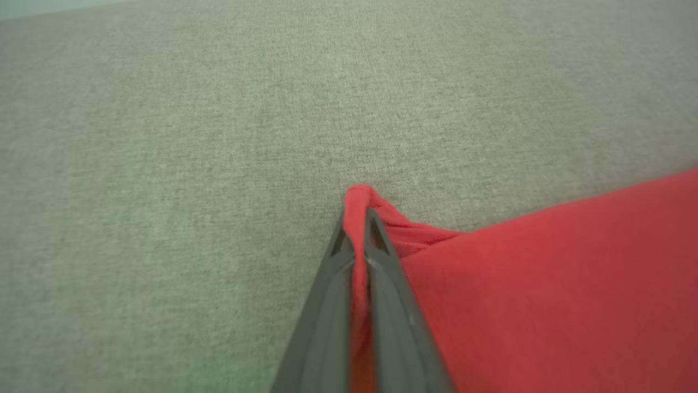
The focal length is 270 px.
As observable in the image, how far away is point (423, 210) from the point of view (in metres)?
0.093

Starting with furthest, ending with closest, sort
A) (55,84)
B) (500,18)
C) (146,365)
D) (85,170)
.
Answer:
(500,18), (55,84), (85,170), (146,365)

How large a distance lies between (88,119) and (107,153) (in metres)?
0.024

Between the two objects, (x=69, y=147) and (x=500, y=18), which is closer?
(x=69, y=147)

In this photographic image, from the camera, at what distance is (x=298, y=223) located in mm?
89

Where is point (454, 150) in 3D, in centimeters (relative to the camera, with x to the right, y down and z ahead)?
(4.3, -1.5, 10.4)

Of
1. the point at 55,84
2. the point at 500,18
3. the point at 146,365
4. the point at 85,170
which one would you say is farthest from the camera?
the point at 500,18

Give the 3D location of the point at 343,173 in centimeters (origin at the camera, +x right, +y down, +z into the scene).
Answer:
(-0.1, -0.6, 9.8)

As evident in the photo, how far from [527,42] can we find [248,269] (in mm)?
177

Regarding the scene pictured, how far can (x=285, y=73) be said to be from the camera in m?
0.120

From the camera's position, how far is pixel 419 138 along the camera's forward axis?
106 mm

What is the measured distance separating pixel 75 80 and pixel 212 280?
12.6 cm

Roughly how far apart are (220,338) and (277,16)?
0.506ft

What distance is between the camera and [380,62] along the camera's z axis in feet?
0.411

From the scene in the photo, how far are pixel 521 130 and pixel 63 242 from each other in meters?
0.177

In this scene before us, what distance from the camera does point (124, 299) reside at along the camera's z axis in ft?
0.258

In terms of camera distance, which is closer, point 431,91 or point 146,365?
point 146,365

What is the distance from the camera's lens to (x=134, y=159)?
9.9cm

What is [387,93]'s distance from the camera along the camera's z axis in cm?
11.6

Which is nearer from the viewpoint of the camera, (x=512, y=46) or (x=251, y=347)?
(x=251, y=347)

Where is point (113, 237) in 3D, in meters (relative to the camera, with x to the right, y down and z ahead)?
(-0.078, 0.016, 0.087)

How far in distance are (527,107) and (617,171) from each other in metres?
0.044

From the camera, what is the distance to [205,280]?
0.267 ft
